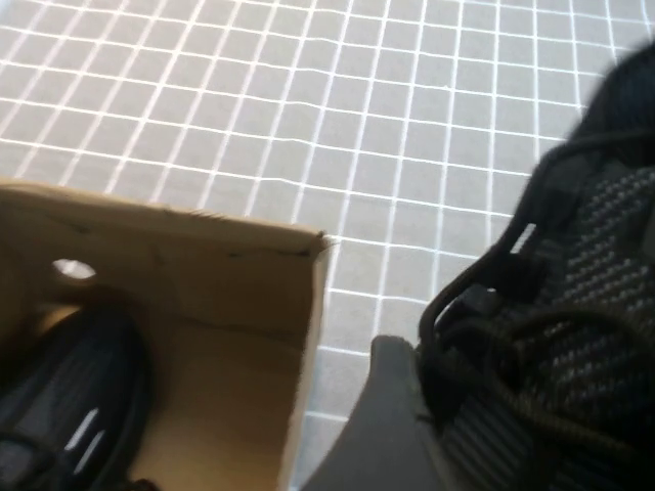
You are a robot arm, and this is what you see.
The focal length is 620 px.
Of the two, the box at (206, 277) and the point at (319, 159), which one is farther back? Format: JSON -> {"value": "point at (319, 159)"}
